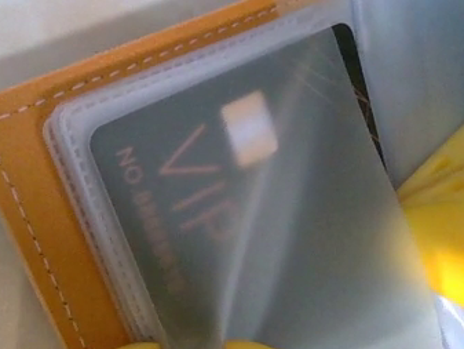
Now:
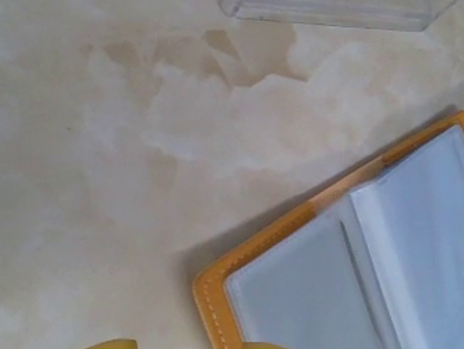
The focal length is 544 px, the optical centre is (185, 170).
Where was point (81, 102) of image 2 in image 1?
out of view
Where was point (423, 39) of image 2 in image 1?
out of view
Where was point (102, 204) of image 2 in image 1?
out of view
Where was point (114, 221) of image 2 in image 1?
out of view
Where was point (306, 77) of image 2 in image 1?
out of view
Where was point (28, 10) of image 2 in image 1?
out of view
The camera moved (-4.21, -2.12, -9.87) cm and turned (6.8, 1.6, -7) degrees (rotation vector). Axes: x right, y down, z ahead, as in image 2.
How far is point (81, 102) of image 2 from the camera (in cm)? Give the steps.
In image 1: out of view, so can't triangulate
Depth by eye ~ 16.2 cm
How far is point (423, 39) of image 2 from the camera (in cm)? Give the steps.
In image 1: out of view, so can't triangulate
Depth by eye ~ 23.8 cm
